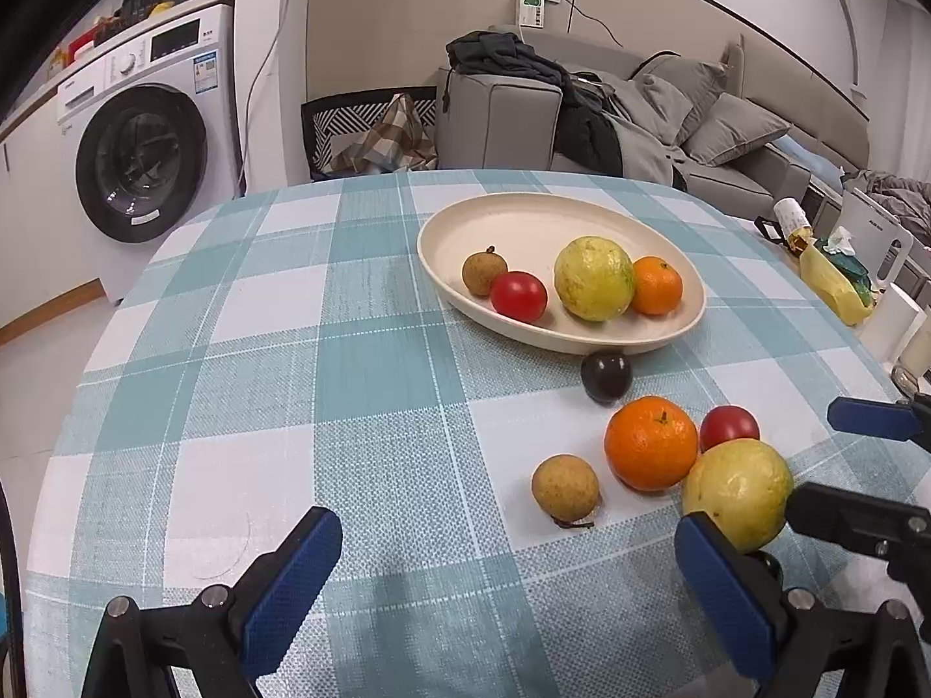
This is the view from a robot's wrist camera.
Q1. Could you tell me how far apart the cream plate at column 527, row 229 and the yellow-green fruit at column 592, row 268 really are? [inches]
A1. 5.4in.

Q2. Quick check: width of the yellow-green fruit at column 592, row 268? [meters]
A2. 0.054m.

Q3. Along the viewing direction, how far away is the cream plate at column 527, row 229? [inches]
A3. 14.0in.

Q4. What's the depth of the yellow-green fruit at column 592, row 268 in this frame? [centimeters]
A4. 24.6cm.

